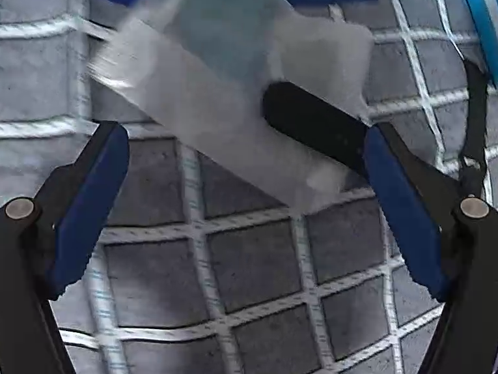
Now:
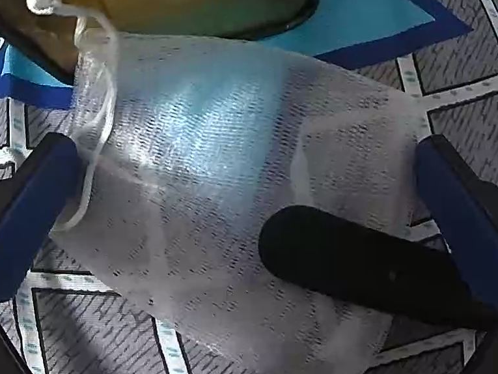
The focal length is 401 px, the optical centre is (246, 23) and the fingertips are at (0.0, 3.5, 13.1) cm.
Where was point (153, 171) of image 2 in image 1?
[196, 42]
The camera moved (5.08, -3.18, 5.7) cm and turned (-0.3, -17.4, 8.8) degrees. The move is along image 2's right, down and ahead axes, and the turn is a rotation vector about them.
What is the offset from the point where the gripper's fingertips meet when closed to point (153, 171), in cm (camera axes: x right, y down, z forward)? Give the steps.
In image 1: (196, 42)
Lens distortion: noticeable, but triangulation still works here
Without the rotation = (196, 42) rotated by (0.3, 17.4, -8.8) degrees = (322, 38)
Parallax in x = 322 - 153 = 169 px
Pixels from centre = 322 - 246 = 76 px
Depth = (focal length · move right - pixels from centre · move ahead) / parallax = (401 · 5.08 - 76 · 5.7) / 169 = (2037.08 - 433.2) / 169 = 1603.88 / 169 = 9.5 cm
Right of the camera ≈ -2.3 cm
Down from the camera ≈ 3.8 cm
Offset = (right, down, depth) - fingertips = (-2.3, 3.8, 9.5) - (0.0, 3.5, 13.1) = (-2.3, 0.3, -3.6) cm
Between the fingers? maybe
